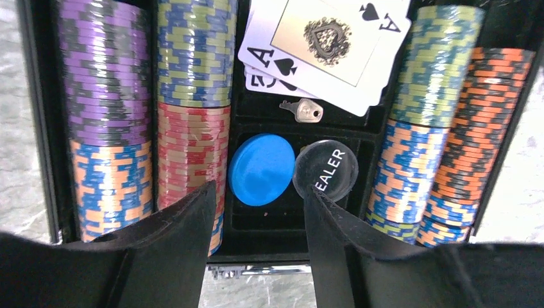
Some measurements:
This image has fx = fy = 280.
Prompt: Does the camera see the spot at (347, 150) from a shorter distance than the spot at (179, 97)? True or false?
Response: False.

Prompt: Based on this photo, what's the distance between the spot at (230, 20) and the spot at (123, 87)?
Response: 0.062 meters.

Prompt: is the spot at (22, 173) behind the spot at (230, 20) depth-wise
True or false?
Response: True.

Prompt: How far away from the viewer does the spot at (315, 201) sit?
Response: 0.114 meters.

